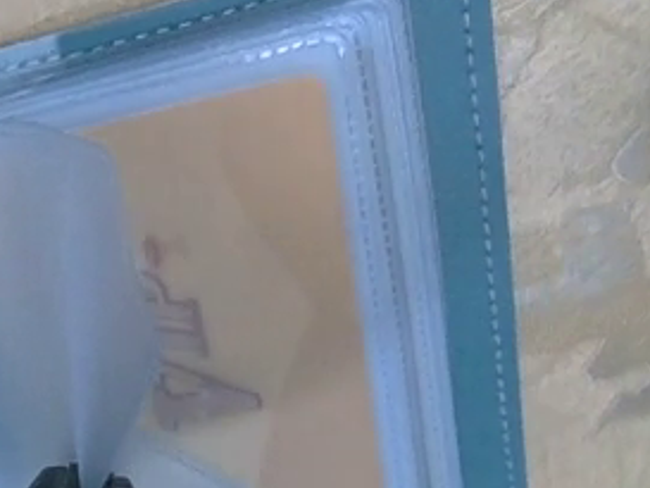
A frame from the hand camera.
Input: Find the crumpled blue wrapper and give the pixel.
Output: not in view
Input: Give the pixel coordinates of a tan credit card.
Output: 263,343
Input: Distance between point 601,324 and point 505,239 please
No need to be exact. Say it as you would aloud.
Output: three centimetres
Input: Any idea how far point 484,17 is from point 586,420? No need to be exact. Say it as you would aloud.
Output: eight centimetres
